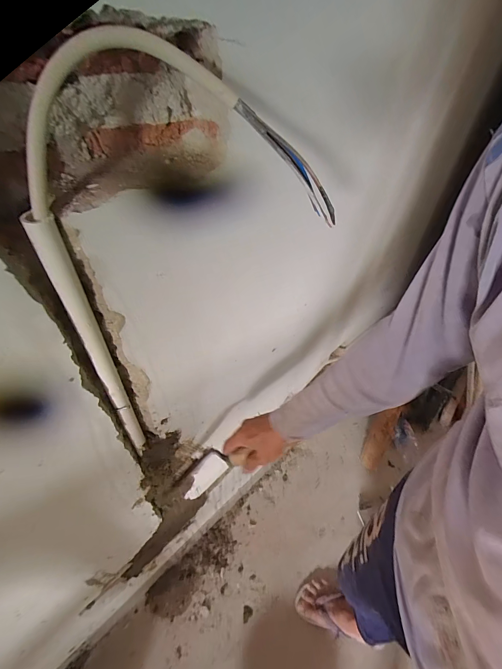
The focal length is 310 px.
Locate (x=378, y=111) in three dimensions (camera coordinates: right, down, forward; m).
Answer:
(0.185, -0.323, 0.454)

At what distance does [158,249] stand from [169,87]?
13.6 centimetres

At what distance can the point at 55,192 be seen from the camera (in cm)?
24.3

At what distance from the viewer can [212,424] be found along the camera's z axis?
1.978 ft

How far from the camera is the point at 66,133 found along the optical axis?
242 millimetres

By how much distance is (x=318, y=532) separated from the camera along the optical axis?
1056 mm

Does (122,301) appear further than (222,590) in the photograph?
No

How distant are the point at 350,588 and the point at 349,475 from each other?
2.221ft

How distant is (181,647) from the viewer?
2.776 ft

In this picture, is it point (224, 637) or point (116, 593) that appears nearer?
point (116, 593)

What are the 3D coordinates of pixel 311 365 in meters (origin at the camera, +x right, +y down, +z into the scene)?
(0.168, 0.086, 0.872)

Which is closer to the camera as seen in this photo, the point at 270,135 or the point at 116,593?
the point at 270,135

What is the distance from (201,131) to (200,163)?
0.037 metres

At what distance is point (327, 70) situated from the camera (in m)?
0.335

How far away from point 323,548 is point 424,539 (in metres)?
0.890

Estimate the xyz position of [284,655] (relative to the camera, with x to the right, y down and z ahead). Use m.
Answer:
(0.091, 0.872, 0.852)

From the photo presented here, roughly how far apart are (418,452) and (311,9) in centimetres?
130.3

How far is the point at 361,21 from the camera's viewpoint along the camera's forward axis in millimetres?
325

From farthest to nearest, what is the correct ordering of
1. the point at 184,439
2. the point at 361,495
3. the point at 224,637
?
the point at 361,495 > the point at 224,637 > the point at 184,439

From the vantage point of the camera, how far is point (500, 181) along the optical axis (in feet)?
0.615

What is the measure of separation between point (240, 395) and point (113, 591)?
0.563 meters

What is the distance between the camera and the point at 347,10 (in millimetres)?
298

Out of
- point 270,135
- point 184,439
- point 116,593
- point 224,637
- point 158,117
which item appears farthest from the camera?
point 224,637
